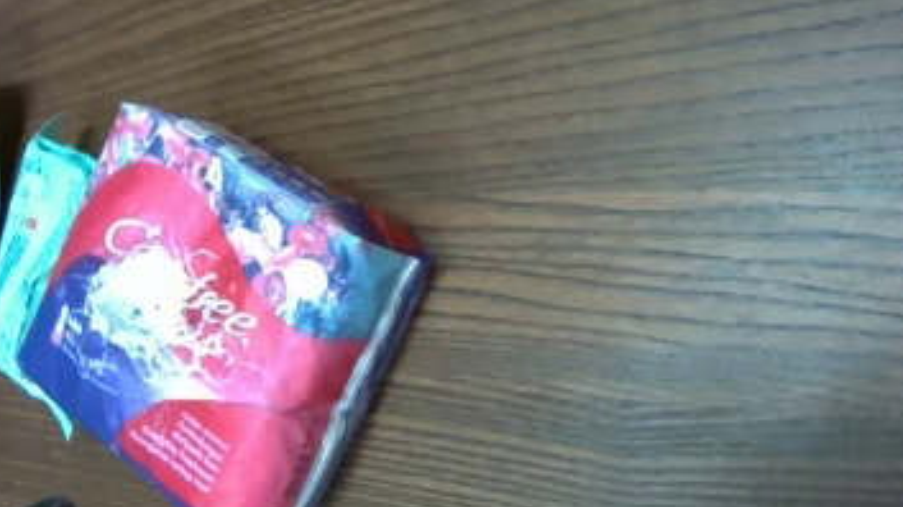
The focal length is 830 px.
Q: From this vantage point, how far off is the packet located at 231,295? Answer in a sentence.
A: The depth of the packet located at 231,295 is 11.1 in.
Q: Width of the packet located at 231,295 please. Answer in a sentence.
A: Measured across, the packet located at 231,295 comes to 5.1 in.
